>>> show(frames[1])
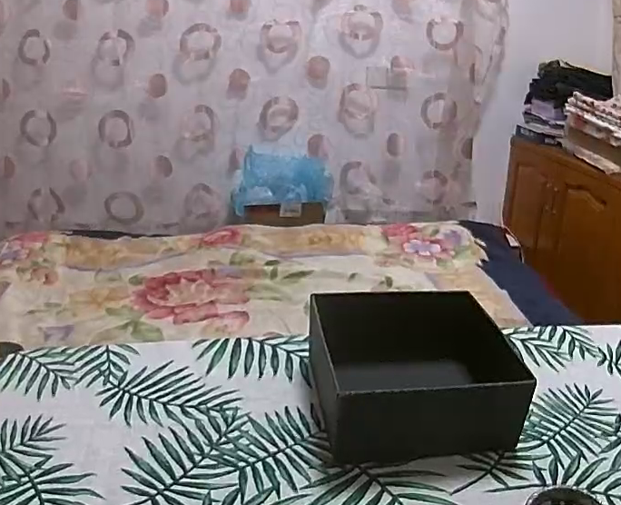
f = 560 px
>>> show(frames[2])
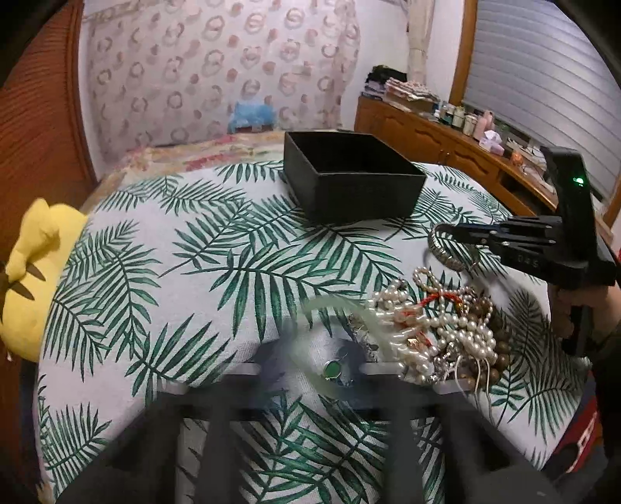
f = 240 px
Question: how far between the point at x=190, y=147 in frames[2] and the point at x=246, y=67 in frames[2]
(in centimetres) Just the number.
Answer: 97.7

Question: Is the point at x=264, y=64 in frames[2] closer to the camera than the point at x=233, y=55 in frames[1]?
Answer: yes

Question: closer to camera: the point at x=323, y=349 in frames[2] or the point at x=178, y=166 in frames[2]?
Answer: point at x=323, y=349 in frames[2]

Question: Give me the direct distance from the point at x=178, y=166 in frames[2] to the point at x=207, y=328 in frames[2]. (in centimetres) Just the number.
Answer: 110.1

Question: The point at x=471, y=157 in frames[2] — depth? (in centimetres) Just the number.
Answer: 103.4

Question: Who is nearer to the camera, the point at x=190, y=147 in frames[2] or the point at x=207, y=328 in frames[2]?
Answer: point at x=207, y=328 in frames[2]

